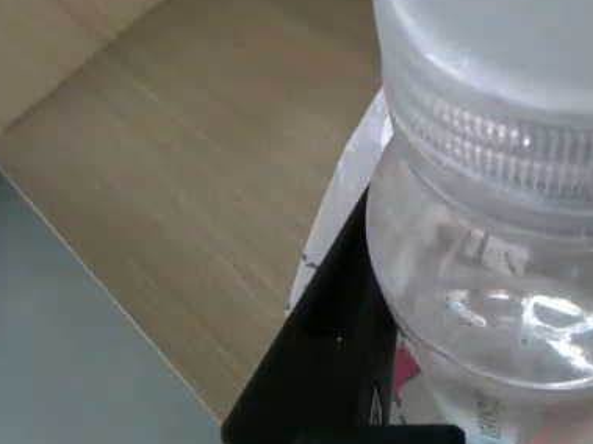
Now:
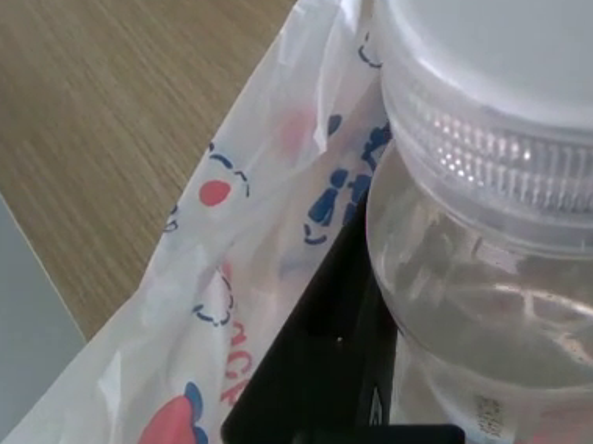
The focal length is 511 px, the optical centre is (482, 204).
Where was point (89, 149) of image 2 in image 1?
[185, 263]
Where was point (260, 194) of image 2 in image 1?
hidden
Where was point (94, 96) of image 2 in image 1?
[181, 220]
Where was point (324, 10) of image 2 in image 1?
[373, 151]
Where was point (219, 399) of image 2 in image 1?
hidden
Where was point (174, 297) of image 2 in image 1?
hidden
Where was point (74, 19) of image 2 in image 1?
[152, 158]
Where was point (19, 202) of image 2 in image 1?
[136, 312]
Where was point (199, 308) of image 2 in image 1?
hidden
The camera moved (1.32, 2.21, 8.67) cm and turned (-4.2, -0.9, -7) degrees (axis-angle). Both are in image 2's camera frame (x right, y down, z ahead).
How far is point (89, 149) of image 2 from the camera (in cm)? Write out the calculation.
Same point in image 1: (185, 263)
Lens distortion: small
Without the rotation = (185, 263) rotated by (4.2, 0.9, 7) degrees = (194, 189)
Shift in x = 194 - 89 = 105 px
Pixels from centre = 194 - 482 = -288 px
Depth = (focal length * move right - pixels from centre * move ahead) / shift = (511 * 1.32 - (-288) * 8.67) / 105 = (674.52 - (-2496.96)) / 105 = 3171.48 / 105 = 30.2 cm
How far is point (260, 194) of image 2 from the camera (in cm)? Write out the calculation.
Same point in image 1: hidden, so can't triangulate
Depth: about 20.1 cm
